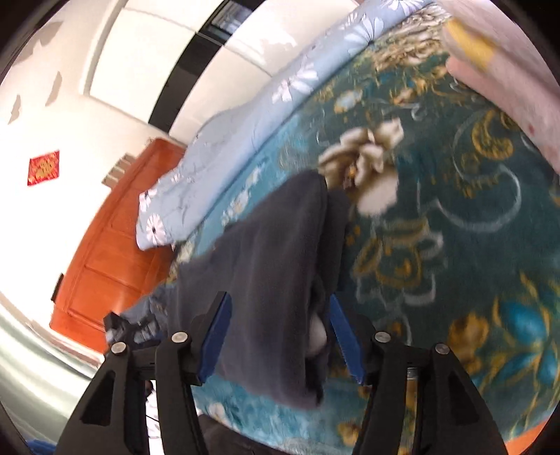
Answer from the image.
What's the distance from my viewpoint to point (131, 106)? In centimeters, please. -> About 150.3 cm from the camera.
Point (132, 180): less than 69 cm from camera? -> Nope.
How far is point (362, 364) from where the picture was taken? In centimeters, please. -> 6.5 cm, roughly.
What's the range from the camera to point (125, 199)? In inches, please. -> Around 46.3 in.
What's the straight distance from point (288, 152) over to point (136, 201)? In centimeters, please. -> 126.3 cm or so.
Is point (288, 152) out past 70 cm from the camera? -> Nope.
